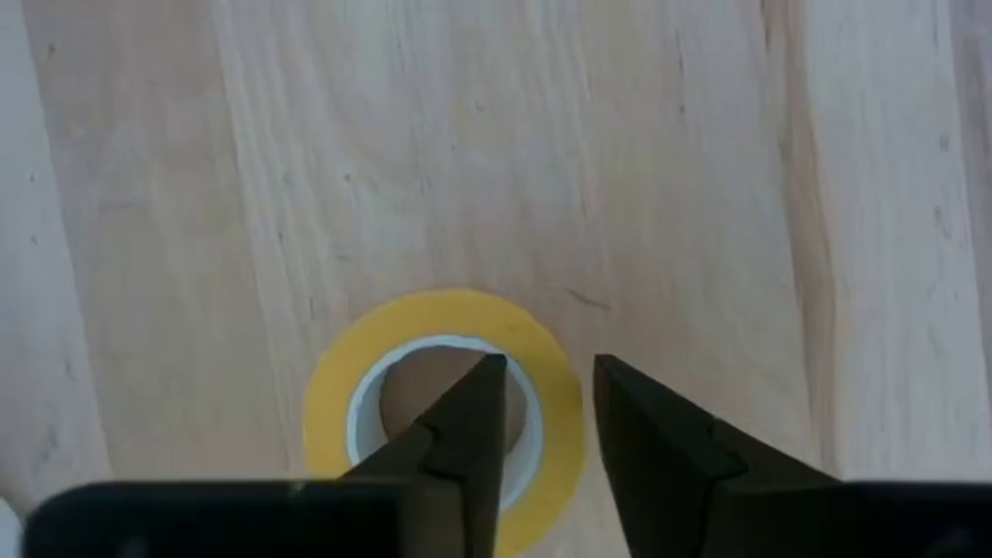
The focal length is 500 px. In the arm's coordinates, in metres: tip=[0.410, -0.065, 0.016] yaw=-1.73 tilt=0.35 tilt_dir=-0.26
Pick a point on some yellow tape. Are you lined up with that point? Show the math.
Yellow tape: at (462, 312)
Where the gripper would land: (545, 370)
Error right in the image ≈ -0.018 m
Error up in the image ≈ 0.013 m
Image right, in the arm's axes = (cos(yaw), sin(yaw)) = (cos(-1.73), sin(-1.73)) = (-0.159, -0.987)
Image up, in the arm's axes = (-sin(yaw), cos(yaw)) = (0.987, -0.159)
Move = error right × image right + error up × image up = -0.018 × (-0.159, -0.987) + 0.013 × (0.987, -0.159) = (0.016, 0.016) m
Goal = tip + move = (0.410, -0.065) + (0.016, 0.016) = (0.426, -0.049) m
Length of the move = √(0.016² + 0.016²) = 0.023 m
Lined up (within 0.02 m)? 0.023 ≥ 0.02, so no
